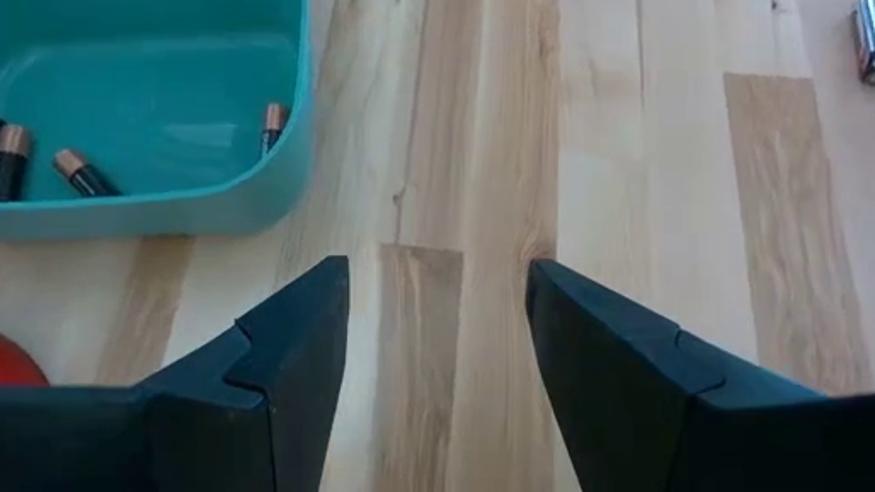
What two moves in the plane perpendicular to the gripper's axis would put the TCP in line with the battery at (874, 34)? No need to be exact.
241 mm right and 35 mm up

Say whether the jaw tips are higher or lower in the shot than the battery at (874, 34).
lower

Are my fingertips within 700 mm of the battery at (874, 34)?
yes

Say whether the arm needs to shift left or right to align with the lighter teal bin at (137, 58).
left

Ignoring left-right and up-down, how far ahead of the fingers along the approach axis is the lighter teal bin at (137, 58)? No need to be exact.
approx. 220 mm

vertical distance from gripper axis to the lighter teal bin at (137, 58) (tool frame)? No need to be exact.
20 mm up

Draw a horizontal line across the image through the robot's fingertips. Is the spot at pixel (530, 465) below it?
yes

